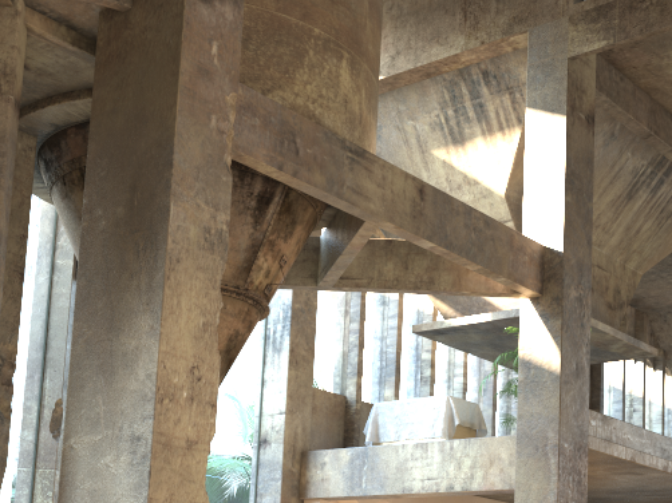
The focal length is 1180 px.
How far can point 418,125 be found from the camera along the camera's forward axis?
18.0 meters

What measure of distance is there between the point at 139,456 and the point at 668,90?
11641 mm

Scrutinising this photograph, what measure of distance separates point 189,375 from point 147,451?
705 millimetres

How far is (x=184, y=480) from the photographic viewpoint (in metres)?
8.64

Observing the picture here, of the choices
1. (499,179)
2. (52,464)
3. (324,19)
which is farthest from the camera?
(499,179)

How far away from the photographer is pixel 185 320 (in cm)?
895

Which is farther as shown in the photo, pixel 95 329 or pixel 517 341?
pixel 517 341

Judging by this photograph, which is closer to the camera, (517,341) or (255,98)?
(255,98)

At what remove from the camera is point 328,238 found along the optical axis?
14561mm

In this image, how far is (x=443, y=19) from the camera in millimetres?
17239

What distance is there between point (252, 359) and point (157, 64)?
55.0 m

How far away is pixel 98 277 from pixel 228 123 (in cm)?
161

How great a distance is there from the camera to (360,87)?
1286 cm

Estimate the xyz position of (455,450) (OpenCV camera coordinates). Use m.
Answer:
(1.60, 2.63, 15.51)

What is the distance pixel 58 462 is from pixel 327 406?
499 centimetres

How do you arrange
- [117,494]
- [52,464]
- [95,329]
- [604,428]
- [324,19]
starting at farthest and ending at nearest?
1. [604,428]
2. [52,464]
3. [324,19]
4. [95,329]
5. [117,494]

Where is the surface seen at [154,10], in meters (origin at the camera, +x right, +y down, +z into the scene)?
(-1.44, -1.88, 9.80)

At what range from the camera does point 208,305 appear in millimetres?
9164

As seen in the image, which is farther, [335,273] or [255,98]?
[335,273]

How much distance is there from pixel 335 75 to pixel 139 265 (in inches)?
162

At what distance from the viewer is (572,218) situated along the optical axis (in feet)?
49.6

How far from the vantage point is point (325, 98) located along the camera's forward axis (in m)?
12.3

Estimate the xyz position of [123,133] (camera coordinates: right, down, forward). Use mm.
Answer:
(-1690, -920, 9669)
